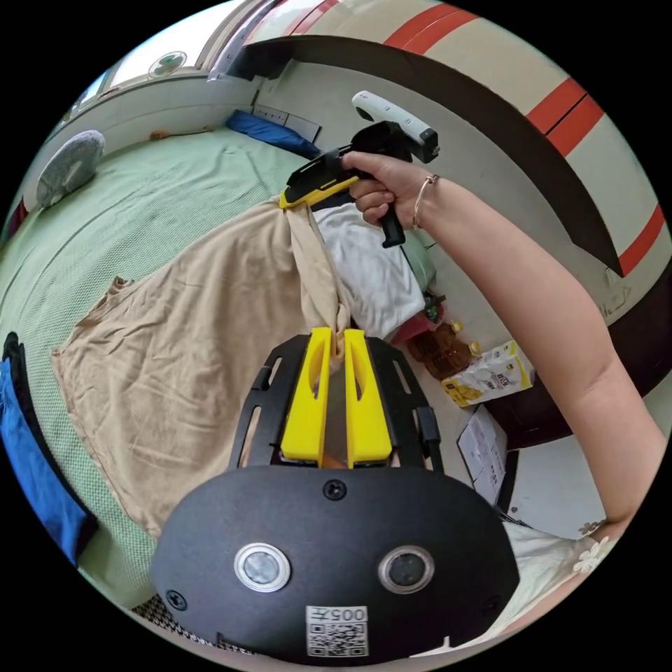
Could you check which is nearer to the camera, the point at x=333, y=215 or the point at x=397, y=473?
the point at x=397, y=473

What's farther from the viewpoint: the point at x=220, y=374 or the point at x=484, y=340?
the point at x=484, y=340

What is the distance between the camera and the point at x=180, y=239? No need to be exact.
29 centimetres

Which has more distance from the camera: the point at x=376, y=461 or the point at x=346, y=211?
the point at x=346, y=211

Say how far the point at x=484, y=340 is from the point at x=333, y=215. No need to be exact.
118 centimetres

